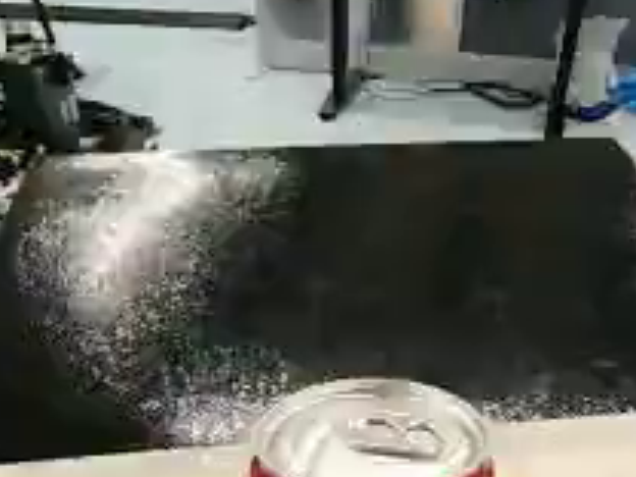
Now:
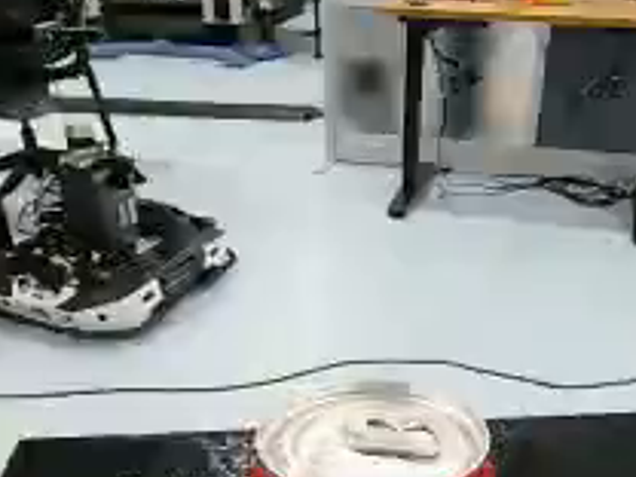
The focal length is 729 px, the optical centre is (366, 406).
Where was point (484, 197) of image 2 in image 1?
[411, 101]
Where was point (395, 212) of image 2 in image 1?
[327, 115]
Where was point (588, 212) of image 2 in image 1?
[507, 115]
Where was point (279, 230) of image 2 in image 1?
[217, 132]
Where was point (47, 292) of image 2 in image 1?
out of view
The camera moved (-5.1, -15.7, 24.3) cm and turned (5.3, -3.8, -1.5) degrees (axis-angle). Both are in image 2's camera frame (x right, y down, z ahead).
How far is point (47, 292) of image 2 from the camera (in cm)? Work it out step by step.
Same point in image 1: out of view, so can't triangulate
Depth by eye ≈ 189.7 cm
